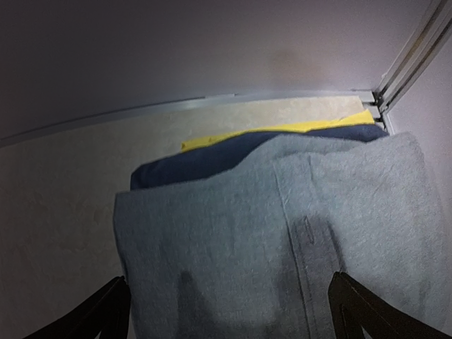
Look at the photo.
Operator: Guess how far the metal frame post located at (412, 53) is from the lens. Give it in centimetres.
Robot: 22.7 cm
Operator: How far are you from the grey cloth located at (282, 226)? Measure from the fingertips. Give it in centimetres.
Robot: 7.0 cm
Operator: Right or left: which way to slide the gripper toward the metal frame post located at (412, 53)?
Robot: Right
